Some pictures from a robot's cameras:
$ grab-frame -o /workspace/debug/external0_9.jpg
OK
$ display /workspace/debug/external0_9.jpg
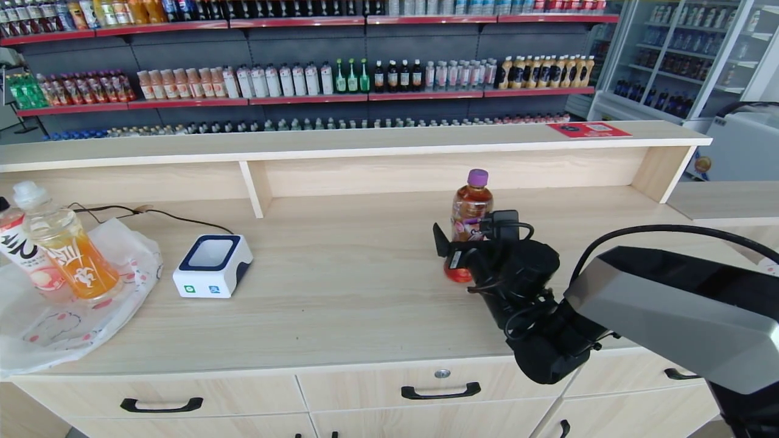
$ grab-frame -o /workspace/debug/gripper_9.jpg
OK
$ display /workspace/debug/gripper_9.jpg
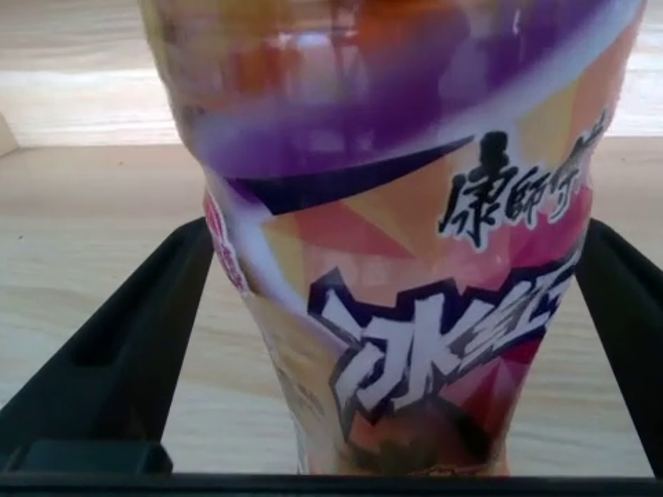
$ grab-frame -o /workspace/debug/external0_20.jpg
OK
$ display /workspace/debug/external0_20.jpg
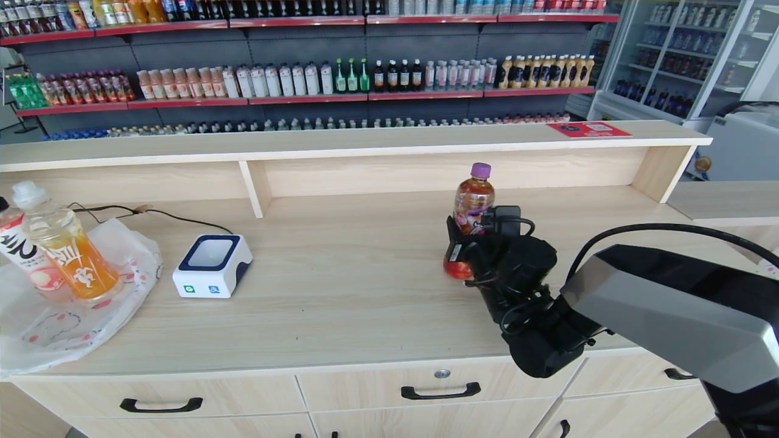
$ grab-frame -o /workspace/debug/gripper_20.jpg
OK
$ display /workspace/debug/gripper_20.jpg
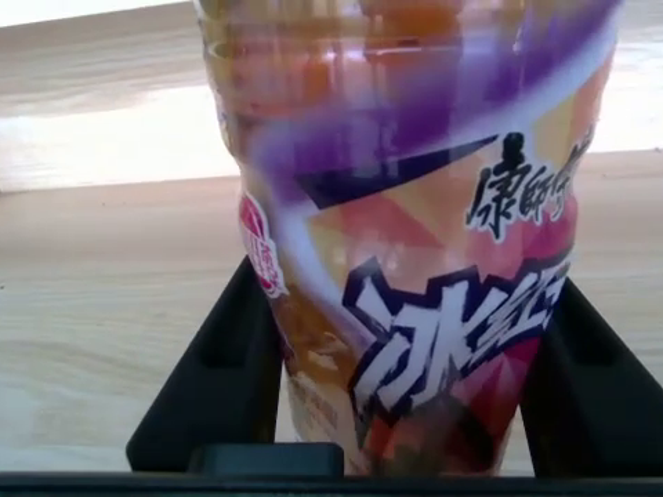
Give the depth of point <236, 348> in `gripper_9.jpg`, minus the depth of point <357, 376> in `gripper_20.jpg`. 0.138 meters
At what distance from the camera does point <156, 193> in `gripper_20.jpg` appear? approximately 0.406 meters
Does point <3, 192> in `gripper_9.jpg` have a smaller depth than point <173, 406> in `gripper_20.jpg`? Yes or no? no
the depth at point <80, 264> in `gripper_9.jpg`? approximately 0.288 meters
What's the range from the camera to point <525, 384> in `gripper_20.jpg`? approximately 0.090 meters
